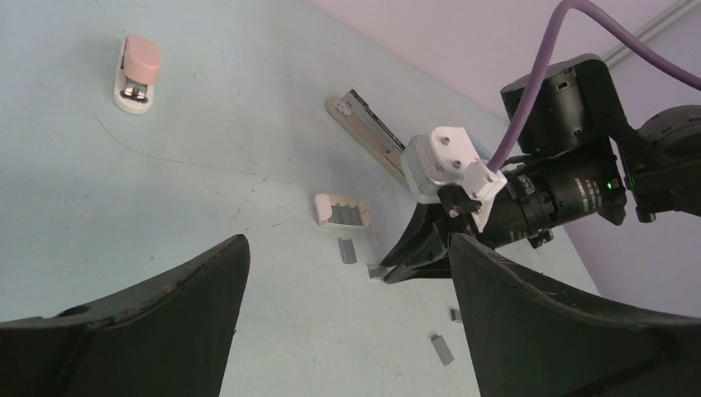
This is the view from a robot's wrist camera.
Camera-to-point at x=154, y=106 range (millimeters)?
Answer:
303 millimetres
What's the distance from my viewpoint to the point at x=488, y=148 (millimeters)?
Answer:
762 millimetres
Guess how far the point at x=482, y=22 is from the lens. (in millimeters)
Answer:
692 millimetres
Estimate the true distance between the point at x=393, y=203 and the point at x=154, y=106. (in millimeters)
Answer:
274 millimetres
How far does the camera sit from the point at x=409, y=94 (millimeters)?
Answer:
655 millimetres
